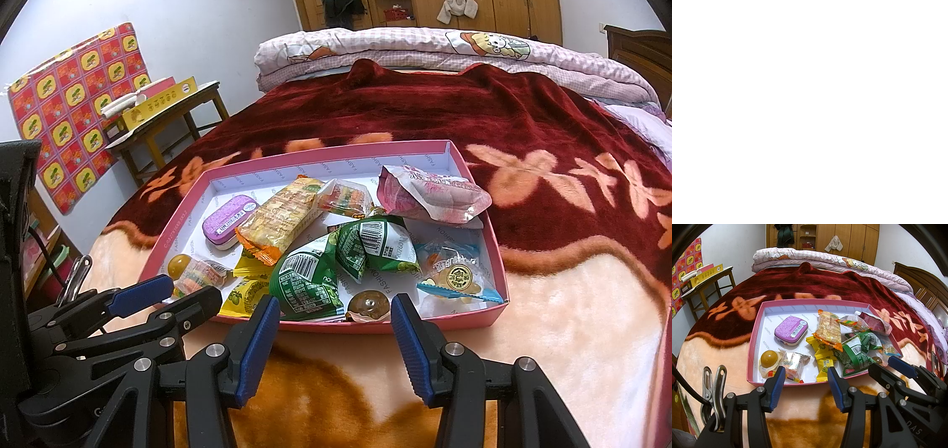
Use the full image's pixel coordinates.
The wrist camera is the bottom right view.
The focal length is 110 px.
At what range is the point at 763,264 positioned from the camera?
726mm

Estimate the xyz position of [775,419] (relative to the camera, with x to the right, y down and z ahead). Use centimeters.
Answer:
(-4.0, 10.3, 10.9)

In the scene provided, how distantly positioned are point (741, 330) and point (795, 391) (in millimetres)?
169

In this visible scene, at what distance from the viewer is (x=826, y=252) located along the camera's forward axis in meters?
1.815

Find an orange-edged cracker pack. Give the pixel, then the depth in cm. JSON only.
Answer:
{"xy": [829, 329], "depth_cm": 16.8}

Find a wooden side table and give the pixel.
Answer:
[706, 280]

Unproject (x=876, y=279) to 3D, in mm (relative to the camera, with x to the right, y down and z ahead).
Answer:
(715, -633, 745)

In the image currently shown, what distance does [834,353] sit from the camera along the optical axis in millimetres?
168

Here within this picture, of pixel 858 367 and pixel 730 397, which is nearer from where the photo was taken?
pixel 730 397

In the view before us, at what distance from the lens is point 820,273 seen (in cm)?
57.9

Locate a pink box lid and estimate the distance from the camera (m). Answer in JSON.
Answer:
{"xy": [753, 342], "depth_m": 0.150}

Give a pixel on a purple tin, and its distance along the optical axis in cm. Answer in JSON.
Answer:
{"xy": [790, 331], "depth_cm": 17.6}

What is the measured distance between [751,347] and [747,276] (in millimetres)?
2417

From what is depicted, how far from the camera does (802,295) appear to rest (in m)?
0.290

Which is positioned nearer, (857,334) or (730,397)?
(730,397)

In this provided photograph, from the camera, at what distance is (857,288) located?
0.447 meters

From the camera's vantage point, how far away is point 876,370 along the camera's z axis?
97 millimetres

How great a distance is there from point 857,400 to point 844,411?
1.2cm

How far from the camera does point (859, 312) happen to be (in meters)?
0.258

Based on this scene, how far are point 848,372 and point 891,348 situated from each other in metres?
0.114

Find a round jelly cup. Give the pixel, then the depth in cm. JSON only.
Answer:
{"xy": [769, 359], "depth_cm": 14.3}
